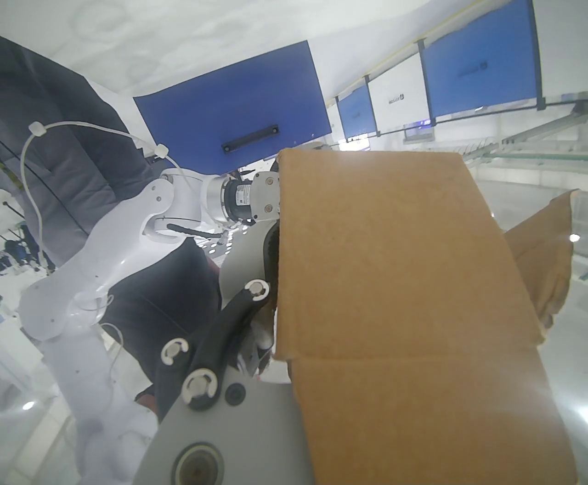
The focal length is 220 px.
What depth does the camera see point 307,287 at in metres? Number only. 0.070
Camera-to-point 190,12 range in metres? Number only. 0.222
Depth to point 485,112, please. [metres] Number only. 2.405
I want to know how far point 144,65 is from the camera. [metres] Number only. 0.288
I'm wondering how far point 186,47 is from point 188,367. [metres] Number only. 0.392
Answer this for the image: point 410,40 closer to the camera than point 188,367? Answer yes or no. No.
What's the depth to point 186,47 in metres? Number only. 0.285
